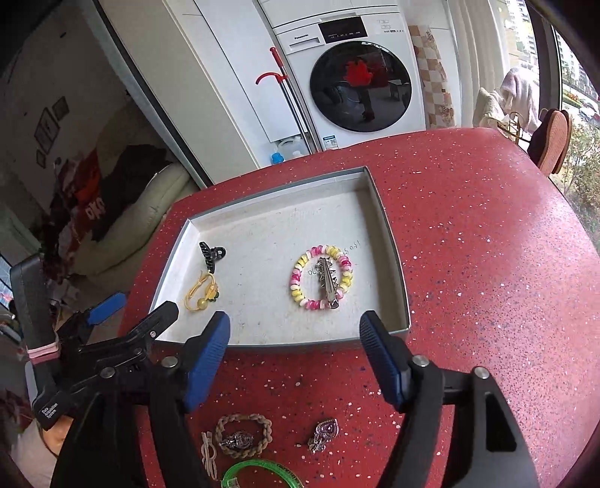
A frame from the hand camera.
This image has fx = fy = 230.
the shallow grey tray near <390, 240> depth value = 197 millimeters.
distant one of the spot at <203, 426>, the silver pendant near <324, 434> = The spot at <203, 426>.
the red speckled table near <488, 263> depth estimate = 172 millimeters.
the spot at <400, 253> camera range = 222 millimeters.
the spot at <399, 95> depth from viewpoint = 838 millimeters.
